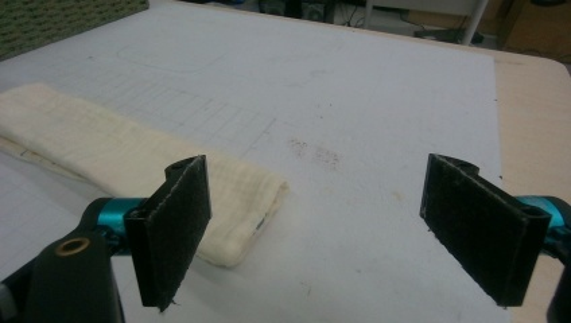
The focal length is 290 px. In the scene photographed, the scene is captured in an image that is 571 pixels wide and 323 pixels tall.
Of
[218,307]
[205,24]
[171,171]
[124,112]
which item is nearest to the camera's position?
[171,171]

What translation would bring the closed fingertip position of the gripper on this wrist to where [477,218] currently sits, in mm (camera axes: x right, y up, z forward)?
(42, -9, -35)

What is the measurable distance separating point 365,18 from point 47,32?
5.771ft

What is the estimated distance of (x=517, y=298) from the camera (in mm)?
69

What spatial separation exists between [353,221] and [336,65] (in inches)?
9.33

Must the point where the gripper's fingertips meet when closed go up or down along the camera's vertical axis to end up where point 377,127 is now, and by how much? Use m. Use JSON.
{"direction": "up", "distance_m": 0.039}

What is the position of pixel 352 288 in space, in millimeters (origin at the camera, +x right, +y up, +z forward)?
(38, -73, 166)

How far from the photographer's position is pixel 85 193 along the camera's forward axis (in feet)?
0.718

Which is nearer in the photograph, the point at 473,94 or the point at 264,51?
the point at 473,94

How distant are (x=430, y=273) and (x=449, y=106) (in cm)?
19.7

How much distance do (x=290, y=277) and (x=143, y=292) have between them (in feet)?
0.372

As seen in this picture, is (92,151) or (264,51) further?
(264,51)

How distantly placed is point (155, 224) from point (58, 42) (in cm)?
51.1

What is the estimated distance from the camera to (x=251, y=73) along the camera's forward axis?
356mm

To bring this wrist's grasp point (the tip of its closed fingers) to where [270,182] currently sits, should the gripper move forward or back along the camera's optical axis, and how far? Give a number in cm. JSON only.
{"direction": "forward", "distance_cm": 8.0}

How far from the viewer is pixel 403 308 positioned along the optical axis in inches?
6.24

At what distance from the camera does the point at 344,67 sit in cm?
36.7

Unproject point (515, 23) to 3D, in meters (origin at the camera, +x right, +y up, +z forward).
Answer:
(1.426, 0.853, 1.802)

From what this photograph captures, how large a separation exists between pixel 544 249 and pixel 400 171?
16.6 centimetres

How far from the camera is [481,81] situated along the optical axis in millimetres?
341

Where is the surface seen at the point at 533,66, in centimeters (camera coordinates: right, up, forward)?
(32.0, 12.2, 37.4)

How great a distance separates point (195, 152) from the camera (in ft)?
0.744

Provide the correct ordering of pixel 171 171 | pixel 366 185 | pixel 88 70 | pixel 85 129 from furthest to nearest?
1. pixel 88 70
2. pixel 85 129
3. pixel 366 185
4. pixel 171 171

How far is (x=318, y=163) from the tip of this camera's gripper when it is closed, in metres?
0.130

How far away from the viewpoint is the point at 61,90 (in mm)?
330

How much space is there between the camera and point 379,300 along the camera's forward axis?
16.2cm

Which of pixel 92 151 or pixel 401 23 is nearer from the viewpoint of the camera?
pixel 92 151
